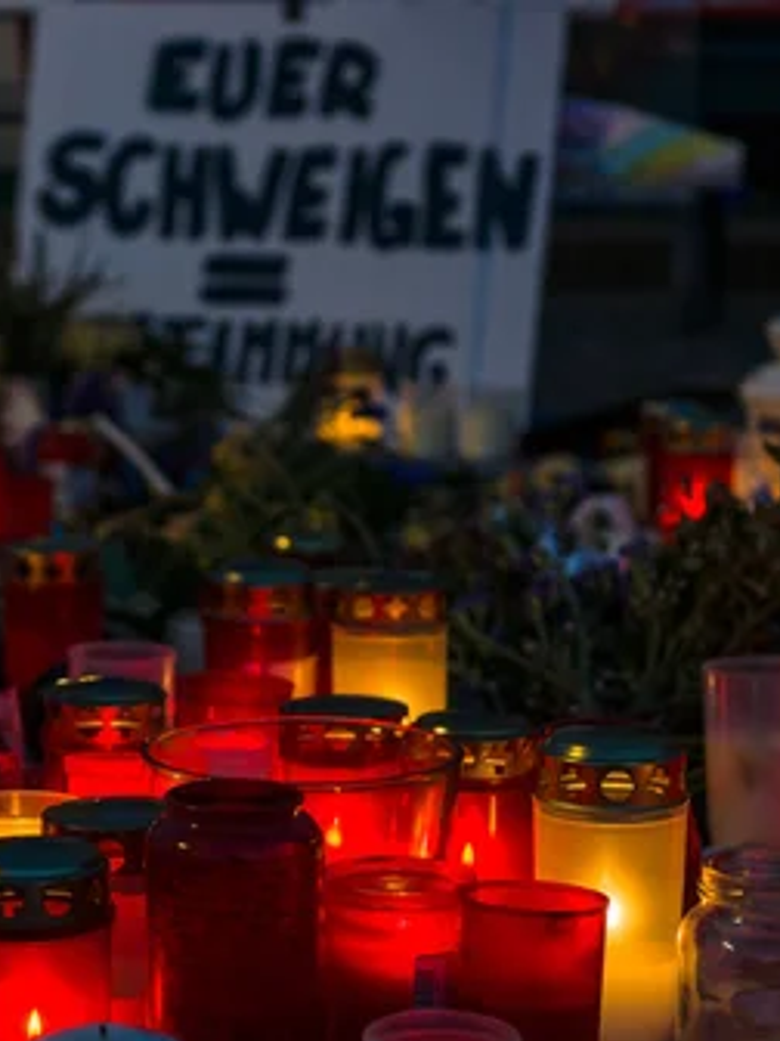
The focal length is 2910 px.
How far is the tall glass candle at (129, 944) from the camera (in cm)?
190.0
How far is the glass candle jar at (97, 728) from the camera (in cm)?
215.6
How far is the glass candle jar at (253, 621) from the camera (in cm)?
254.7
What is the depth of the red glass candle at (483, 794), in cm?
208.4
